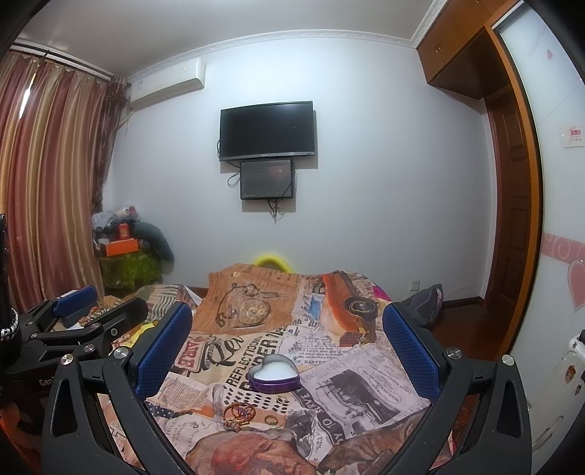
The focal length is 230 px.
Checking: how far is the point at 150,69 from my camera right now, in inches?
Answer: 60.6 inches or so.
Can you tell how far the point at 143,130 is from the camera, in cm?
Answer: Approximately 170.0 centimetres.
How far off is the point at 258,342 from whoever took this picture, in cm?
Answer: The camera is 53.5 centimetres from the point at 258,342.
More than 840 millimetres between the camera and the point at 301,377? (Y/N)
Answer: N
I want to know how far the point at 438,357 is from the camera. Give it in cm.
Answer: About 6.5 centimetres.
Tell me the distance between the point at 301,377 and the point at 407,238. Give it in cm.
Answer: The distance is about 153.5 centimetres.
